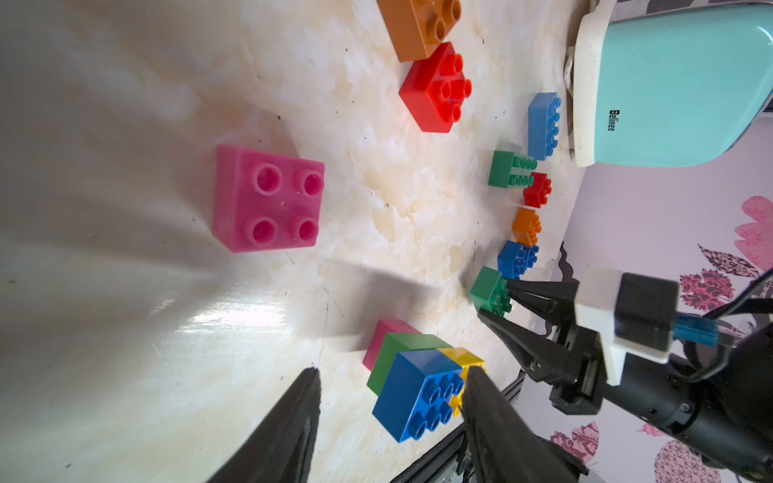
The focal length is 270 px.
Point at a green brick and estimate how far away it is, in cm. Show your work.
Location: (489, 294)
Endpoints: (488, 310), (497, 271)
Size in the image = √((497 - 488)² + (310 - 271)²) = 40 px
Physical size ≈ 3.7 cm
Depth = focal length · physical size / size in the image = 270 · 3.7 / 40 = 25.0 cm
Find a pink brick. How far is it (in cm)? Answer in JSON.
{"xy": [269, 188], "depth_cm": 8.5}
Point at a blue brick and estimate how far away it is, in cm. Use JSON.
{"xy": [422, 383], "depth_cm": 12.3}
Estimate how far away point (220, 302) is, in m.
0.104
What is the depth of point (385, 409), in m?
0.130
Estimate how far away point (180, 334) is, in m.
0.096
